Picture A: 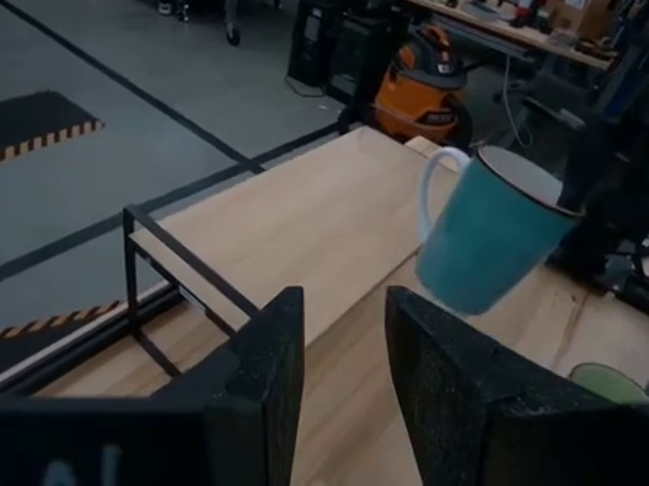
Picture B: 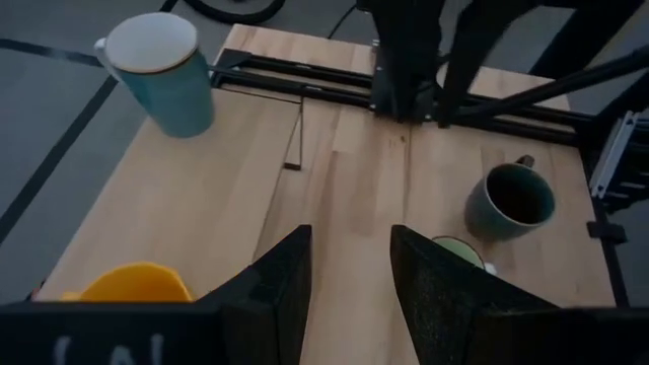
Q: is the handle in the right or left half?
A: Left
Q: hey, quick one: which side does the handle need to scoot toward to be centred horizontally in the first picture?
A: Left
